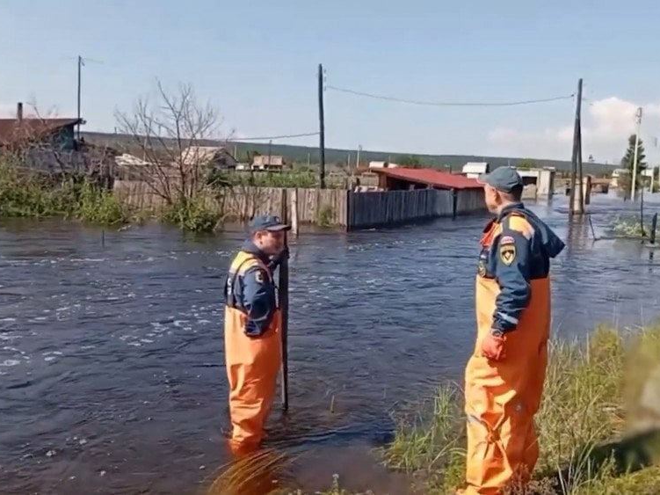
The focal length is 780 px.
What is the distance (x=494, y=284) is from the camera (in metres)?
4.41

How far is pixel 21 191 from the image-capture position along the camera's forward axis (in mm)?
29087

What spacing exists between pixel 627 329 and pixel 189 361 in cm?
521

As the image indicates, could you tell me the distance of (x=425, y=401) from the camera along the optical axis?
7563mm

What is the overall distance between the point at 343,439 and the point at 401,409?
3.27 feet

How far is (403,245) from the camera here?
23.9 metres

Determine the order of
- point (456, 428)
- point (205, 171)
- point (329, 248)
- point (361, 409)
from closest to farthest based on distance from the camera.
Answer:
point (456, 428)
point (361, 409)
point (329, 248)
point (205, 171)

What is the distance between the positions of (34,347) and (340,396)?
4.39 m

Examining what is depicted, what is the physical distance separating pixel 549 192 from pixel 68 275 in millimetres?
52041

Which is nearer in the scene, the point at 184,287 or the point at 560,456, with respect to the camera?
the point at 560,456

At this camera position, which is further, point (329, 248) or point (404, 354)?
point (329, 248)

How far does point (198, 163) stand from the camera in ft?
92.3

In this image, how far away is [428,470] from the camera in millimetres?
5549

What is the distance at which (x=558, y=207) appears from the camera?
159 feet

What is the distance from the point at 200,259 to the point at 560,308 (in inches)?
357

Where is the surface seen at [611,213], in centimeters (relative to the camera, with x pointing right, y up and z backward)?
(1586, 193, -4310)

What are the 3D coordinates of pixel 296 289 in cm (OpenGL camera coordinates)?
(-63, -80, -1484)

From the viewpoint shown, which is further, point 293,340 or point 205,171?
point 205,171

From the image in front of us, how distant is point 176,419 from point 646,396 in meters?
4.14

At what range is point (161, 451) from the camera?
646 cm

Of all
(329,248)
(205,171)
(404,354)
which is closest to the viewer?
(404,354)

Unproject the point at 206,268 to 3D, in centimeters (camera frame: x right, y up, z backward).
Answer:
(-273, -47, -1748)

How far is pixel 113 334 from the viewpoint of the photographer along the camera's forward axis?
10.9 meters
